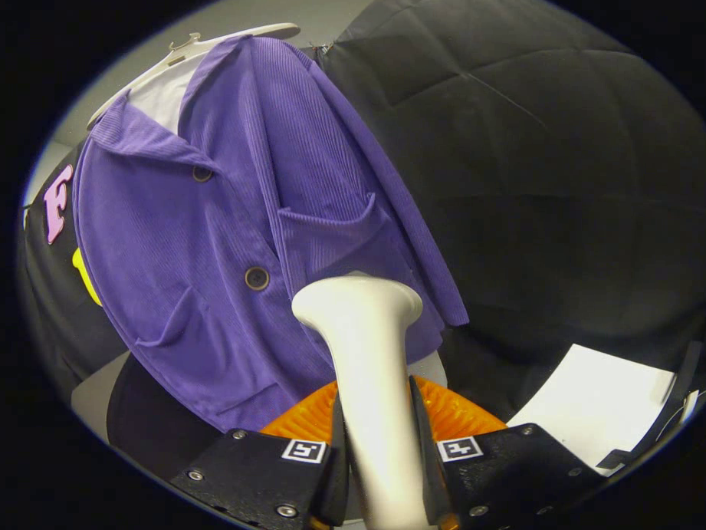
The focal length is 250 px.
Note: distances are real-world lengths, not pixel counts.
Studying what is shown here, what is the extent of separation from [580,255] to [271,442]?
0.60 m

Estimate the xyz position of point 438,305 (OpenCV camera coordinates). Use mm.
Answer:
(112, 61, 313)

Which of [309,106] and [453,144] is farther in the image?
[453,144]

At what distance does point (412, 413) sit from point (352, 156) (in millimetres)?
258

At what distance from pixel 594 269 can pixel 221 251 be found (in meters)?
0.64

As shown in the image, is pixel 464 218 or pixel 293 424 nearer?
pixel 293 424

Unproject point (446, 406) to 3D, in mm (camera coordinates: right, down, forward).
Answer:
(42, 76, 94)

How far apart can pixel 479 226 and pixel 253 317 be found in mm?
620

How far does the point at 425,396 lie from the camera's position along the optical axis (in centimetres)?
10.5

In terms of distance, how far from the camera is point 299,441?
0.07 metres

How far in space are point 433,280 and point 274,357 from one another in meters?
0.21

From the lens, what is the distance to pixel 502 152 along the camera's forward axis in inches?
17.67

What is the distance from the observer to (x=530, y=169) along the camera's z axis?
40.7 centimetres

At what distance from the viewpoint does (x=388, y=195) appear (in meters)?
0.26

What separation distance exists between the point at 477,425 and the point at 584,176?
1.732 ft

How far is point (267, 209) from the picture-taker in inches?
8.56

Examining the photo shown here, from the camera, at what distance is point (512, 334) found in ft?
2.10

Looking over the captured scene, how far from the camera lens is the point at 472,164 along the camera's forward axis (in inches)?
21.39

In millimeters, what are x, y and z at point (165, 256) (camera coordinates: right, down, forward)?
(-188, -11, 198)

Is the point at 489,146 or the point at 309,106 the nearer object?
the point at 309,106

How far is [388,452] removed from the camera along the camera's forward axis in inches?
2.99

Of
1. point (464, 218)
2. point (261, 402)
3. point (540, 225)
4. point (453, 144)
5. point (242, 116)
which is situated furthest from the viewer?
point (464, 218)

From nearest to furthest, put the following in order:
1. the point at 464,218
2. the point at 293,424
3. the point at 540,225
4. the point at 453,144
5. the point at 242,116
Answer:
the point at 293,424
the point at 242,116
the point at 540,225
the point at 453,144
the point at 464,218
